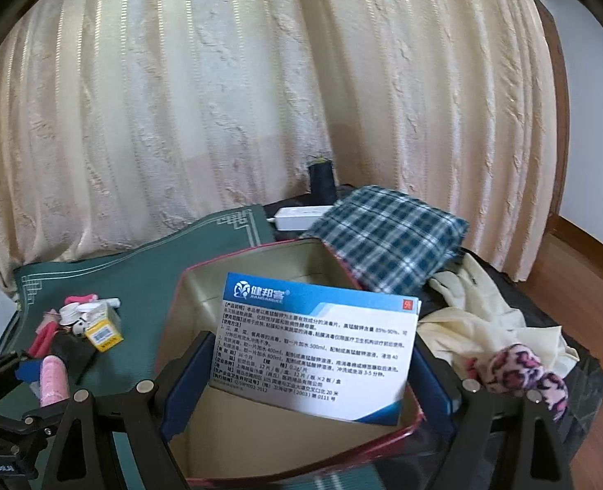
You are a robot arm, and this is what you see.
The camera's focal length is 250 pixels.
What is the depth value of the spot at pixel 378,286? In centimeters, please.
24.4
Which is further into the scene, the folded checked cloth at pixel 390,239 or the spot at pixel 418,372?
folded checked cloth at pixel 390,239
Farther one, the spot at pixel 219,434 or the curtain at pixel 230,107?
curtain at pixel 230,107
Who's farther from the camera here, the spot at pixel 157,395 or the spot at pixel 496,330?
spot at pixel 496,330
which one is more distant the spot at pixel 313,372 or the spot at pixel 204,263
spot at pixel 204,263
